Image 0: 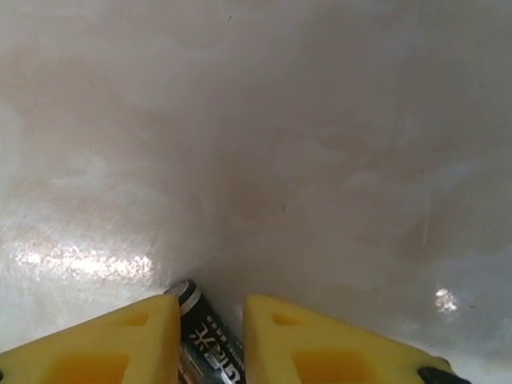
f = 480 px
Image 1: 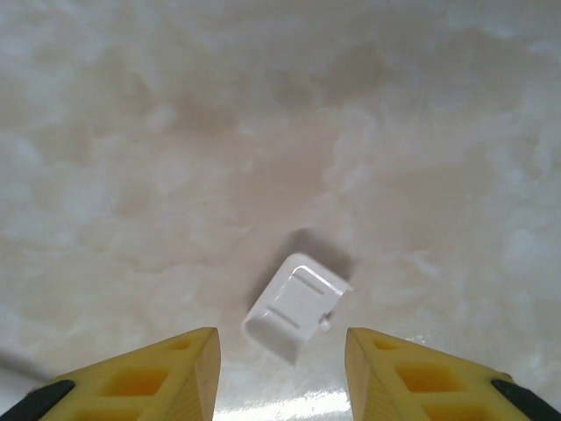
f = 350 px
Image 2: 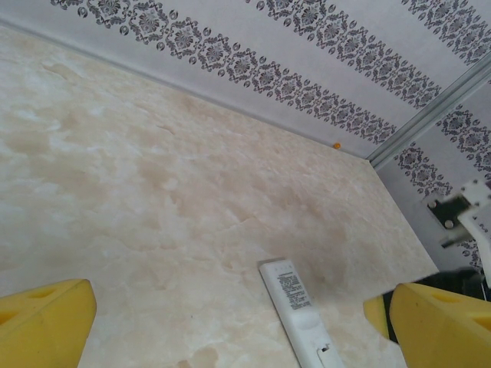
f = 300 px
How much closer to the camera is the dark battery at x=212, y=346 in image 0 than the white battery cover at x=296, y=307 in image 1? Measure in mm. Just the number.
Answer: 92
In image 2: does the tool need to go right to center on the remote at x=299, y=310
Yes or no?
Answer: Yes
